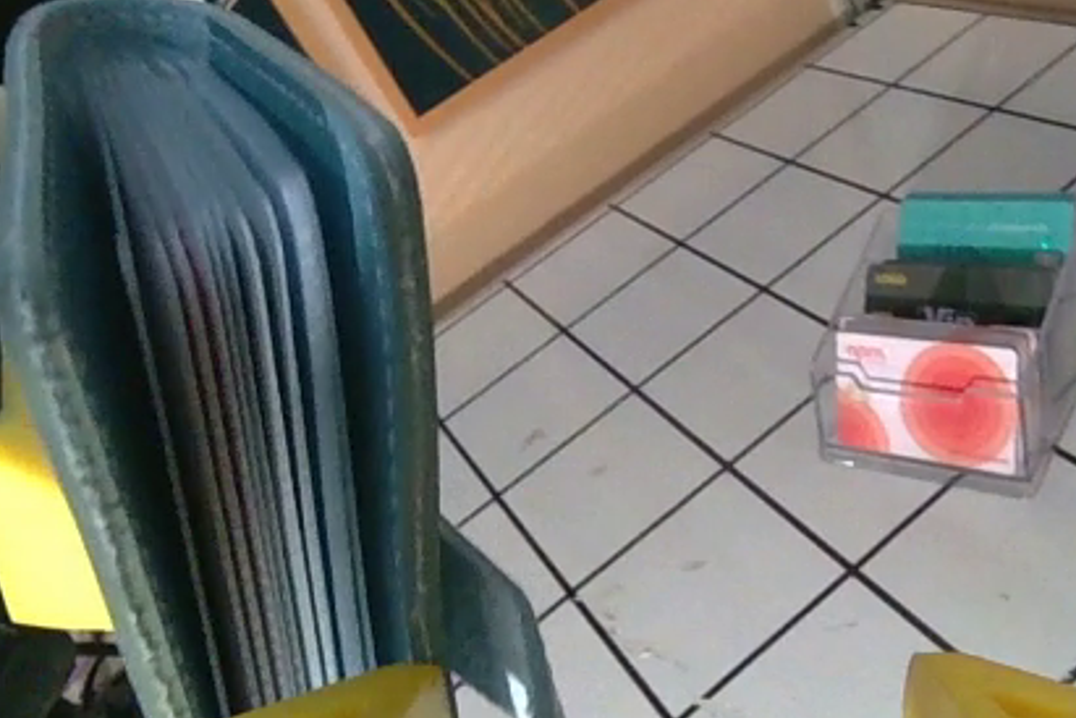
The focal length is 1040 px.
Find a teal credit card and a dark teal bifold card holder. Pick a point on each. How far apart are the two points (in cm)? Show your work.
Teal credit card: pixel (943, 226), depth ≈ 49.1 cm
Dark teal bifold card holder: pixel (210, 260), depth ≈ 7.5 cm
Offset across the image ≈ 17.8 cm
Depth offset = 49.1 − 7.5 = 41.6 cm
Distance = √(offset across the image² + depth offset²) = √(17.8² + 41.6²) = 45.2 cm
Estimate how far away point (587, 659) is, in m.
0.470
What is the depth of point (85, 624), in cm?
14.5
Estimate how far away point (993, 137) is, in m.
0.646
